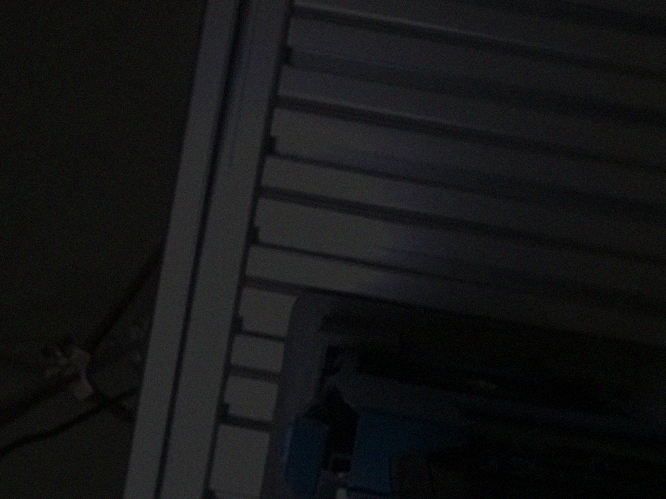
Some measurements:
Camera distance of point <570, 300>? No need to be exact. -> 34 cm
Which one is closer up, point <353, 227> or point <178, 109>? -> Point <353, 227>
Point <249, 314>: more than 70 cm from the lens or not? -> No
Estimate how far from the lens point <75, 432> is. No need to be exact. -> 123 cm
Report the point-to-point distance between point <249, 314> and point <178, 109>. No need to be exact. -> 93 cm
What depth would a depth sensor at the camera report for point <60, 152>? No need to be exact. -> 125 cm
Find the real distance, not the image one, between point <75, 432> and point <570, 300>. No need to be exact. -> 105 cm
